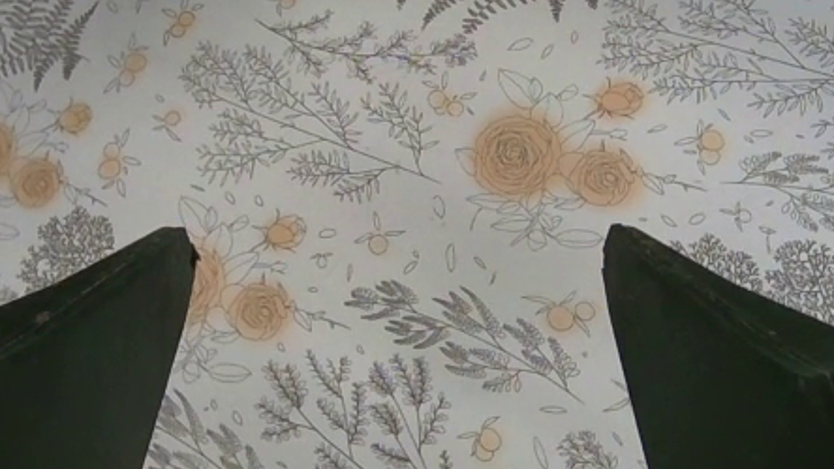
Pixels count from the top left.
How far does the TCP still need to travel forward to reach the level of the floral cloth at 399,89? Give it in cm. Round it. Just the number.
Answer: 18
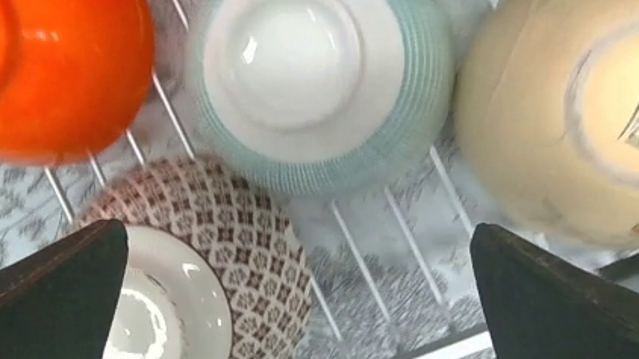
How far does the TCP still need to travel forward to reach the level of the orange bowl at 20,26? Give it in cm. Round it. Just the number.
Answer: 9
